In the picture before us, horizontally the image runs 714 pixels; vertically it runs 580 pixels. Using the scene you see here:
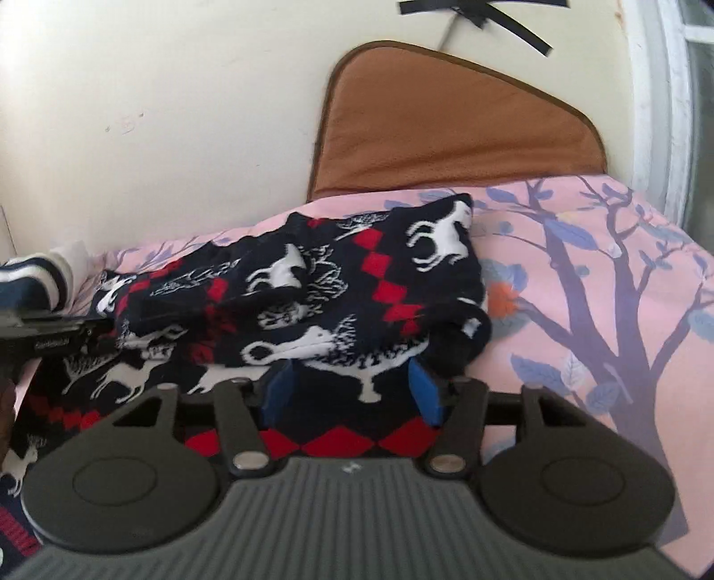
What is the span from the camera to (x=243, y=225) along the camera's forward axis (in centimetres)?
38.6

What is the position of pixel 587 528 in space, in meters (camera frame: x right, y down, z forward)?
(0.037, 0.037, 0.032)

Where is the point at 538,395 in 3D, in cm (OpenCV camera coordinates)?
(5.2, 2.9, 7.9)

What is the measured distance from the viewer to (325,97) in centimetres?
30.7

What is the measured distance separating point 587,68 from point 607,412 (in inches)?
15.91

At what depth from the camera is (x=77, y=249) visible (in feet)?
1.337

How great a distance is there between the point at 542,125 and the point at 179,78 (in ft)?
1.411

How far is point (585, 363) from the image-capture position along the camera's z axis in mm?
125

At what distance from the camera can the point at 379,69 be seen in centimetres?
28.5

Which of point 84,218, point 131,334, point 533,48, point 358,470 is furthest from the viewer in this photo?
point 84,218

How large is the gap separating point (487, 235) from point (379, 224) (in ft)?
0.259

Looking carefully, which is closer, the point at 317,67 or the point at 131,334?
the point at 131,334

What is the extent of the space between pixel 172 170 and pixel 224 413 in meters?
0.391

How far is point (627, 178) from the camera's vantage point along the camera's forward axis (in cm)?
31.1

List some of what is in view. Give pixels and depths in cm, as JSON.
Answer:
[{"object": "bed", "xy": [446, 129], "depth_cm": 30.6}]

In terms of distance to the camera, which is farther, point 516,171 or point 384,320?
point 516,171

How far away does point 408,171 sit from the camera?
32.8 centimetres

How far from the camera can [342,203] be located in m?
0.334
